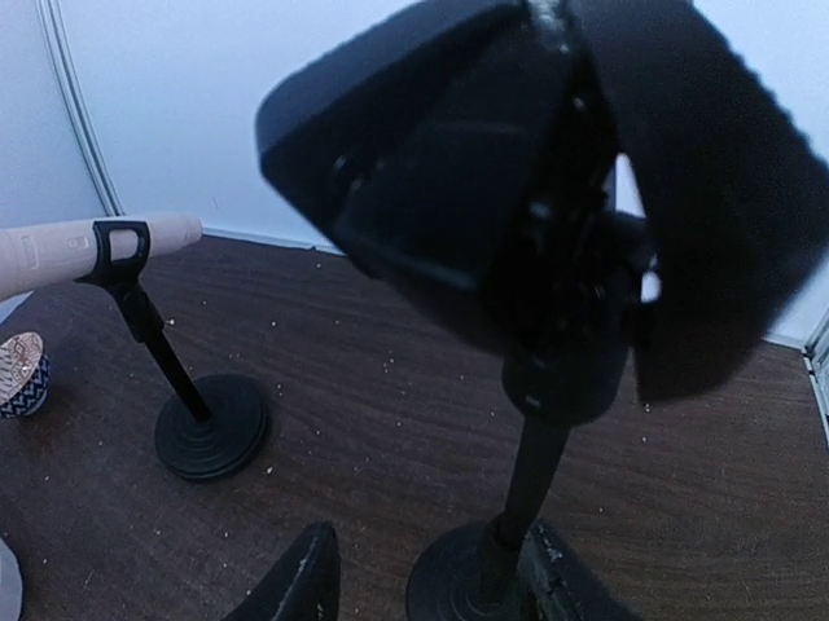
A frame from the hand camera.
Query: Give me the fingertip distance to the cream microphone near <42, 255>. Answer in centimeters.
Result: My estimate: 22 cm.
